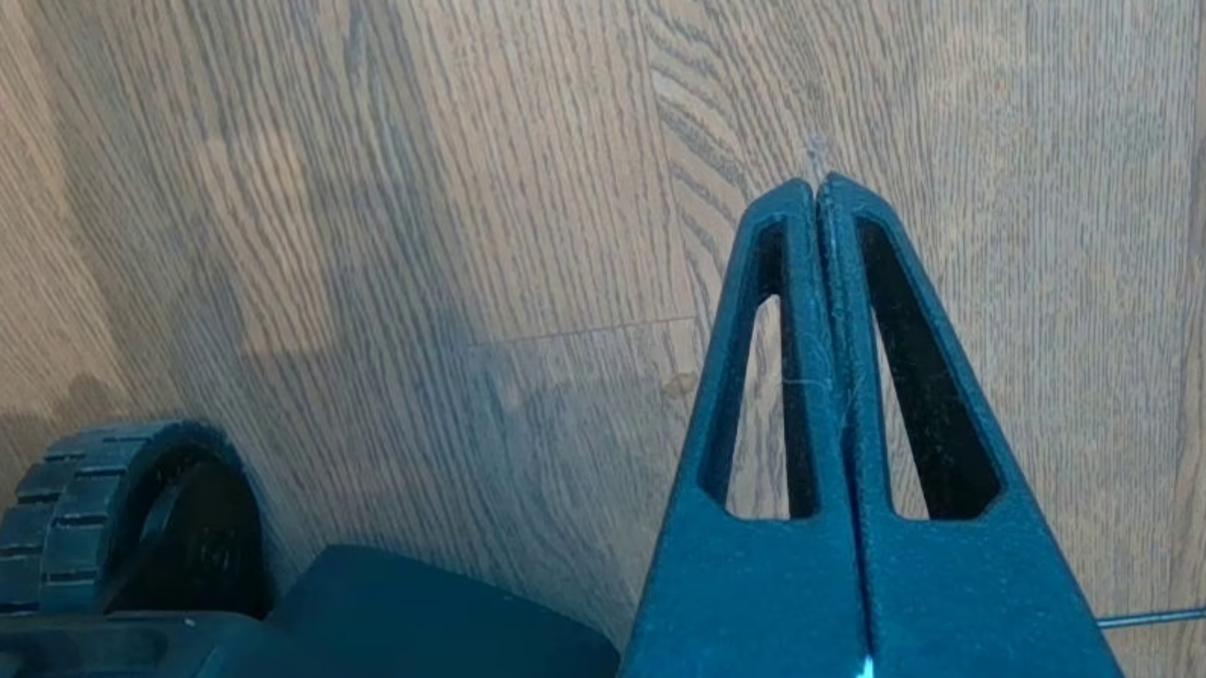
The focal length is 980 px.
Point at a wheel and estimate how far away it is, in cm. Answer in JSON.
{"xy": [131, 524], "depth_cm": 44.9}
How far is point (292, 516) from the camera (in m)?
0.566
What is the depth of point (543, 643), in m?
0.531
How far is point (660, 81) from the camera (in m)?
0.455
